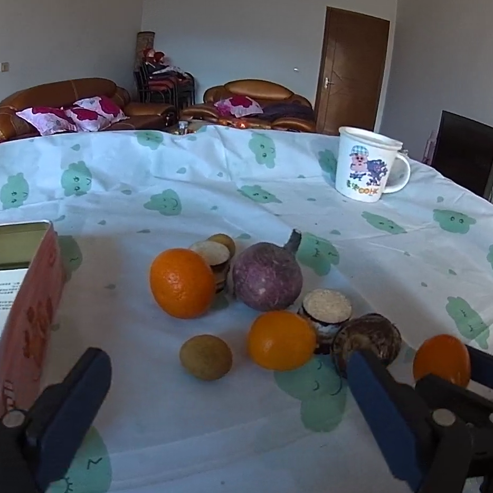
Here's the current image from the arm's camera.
[request] The small tan fruit at x=206, y=356: how wide, in inches?
[reply] 1
[request] Let me know the depth of the white cartoon mug. [inches]
[reply] 16
[request] Tell me the distance from the viewpoint to the small tan fruit at x=206, y=356. [inches]
[reply] 7
[request] distance the small tan fruit at x=206, y=356 and the white cartoon mug at x=373, y=168
[inches]
[reply] 15
